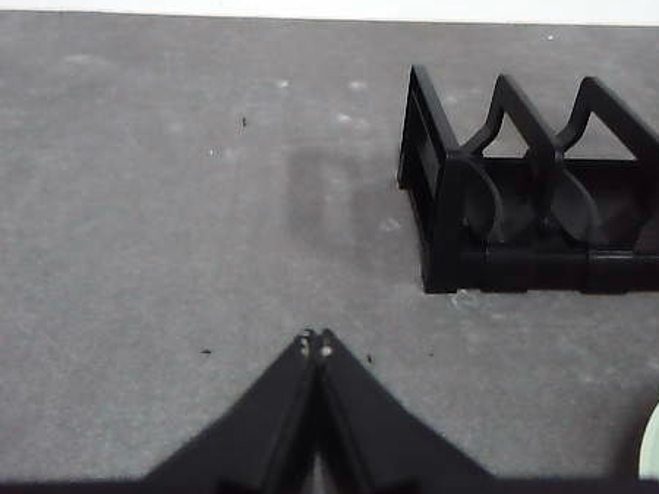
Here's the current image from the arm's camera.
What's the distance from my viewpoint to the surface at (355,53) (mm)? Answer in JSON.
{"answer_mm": 636}
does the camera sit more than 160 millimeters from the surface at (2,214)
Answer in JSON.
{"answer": true}
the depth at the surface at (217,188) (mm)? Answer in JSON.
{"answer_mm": 419}
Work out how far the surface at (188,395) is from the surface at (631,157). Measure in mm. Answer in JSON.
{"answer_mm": 361}
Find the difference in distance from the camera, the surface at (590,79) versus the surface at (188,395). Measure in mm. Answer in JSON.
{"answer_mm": 109}
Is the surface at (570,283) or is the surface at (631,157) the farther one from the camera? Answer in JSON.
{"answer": "surface at (631,157)"}
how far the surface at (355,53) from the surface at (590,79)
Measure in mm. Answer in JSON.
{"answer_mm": 291}
